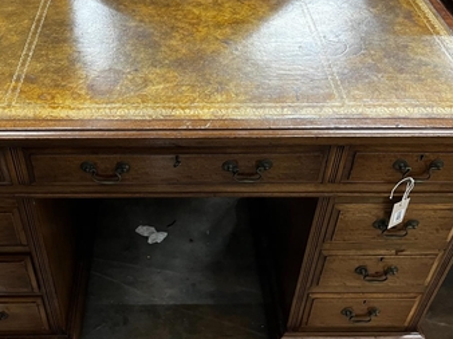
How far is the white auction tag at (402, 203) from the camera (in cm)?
126.1
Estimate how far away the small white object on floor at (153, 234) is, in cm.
212.9
